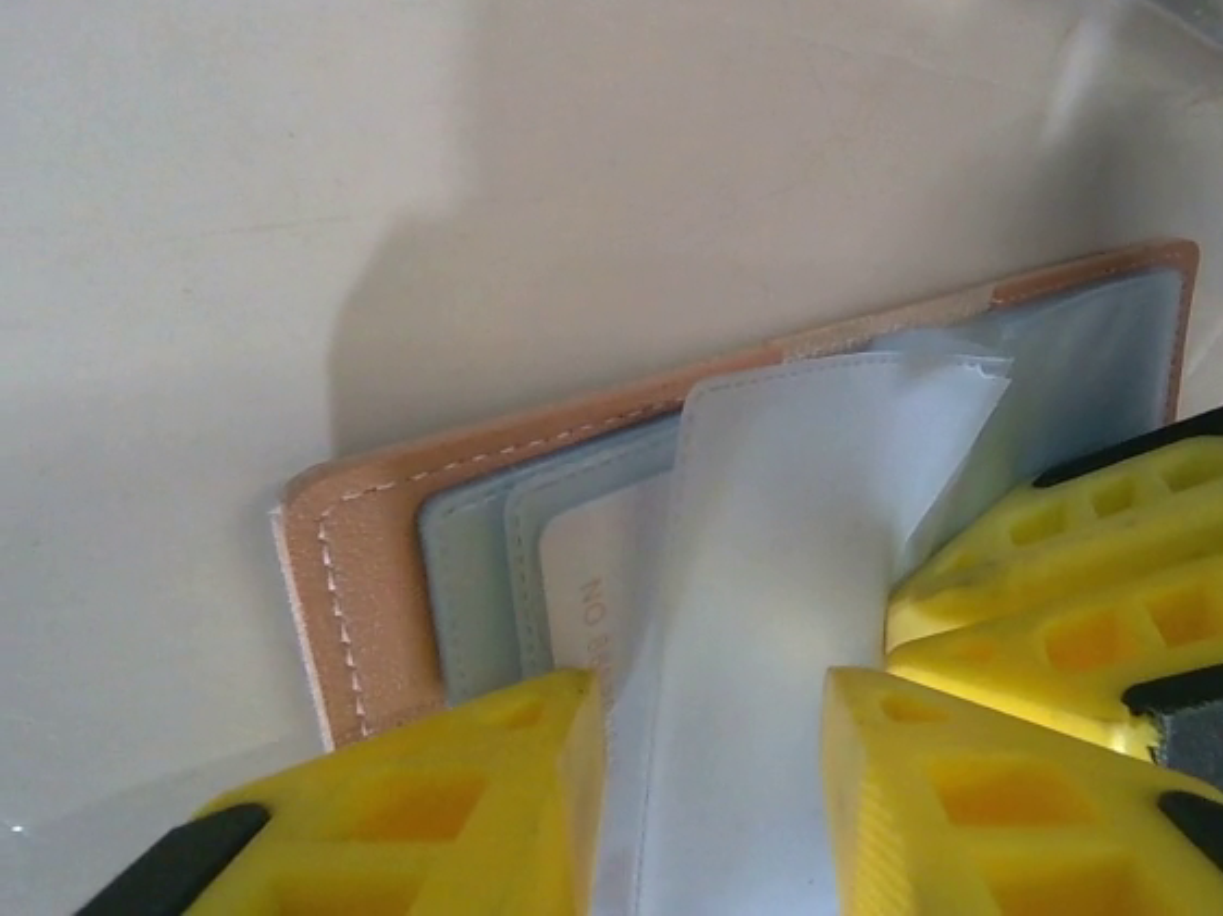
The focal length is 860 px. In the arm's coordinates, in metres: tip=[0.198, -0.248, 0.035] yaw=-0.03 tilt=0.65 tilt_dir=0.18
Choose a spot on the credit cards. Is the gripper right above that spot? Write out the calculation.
Credit cards: pixel (571, 608)
Spot straight below the gripper: (639, 647)
Error right in the image ≈ -0.008 m
Error up in the image ≈ 0.009 m
Image right, in the arm's axes = (cos(yaw), sin(yaw)) = (cos(-0.03), sin(-0.03)) = (1.000, -0.030)
Image up, in the arm's axes = (-sin(yaw), cos(yaw)) = (0.030, 1.000)
Move = error right · image right + error up · image up = -0.008 · (1.000, -0.030) + 0.009 · (0.030, 1.000) = (-0.008, 0.009) m
Target = tip + move = (0.198, -0.248) + (-0.008, 0.009) = (0.190, -0.239) m
Length of the move = √((-0.008)² + 0.009²) = 0.012 m
Lined up (within 0.02 m)? 0.012 < 0.02, so yes
